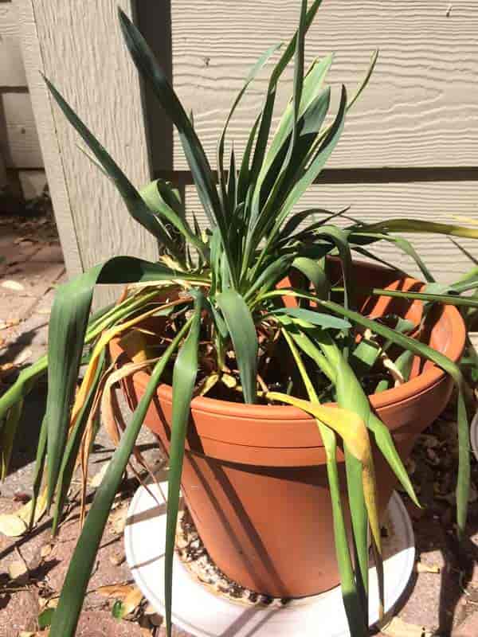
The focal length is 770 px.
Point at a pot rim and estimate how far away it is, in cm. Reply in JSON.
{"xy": [376, 400], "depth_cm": 64.7}
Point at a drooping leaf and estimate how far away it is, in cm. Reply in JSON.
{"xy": [338, 509], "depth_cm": 62.0}
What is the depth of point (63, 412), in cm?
60.1
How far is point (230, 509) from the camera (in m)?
0.73
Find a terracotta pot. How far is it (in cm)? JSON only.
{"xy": [287, 462], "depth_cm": 65.1}
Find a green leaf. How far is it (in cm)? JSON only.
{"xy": [75, 338], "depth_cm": 59.2}
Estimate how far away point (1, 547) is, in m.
0.93
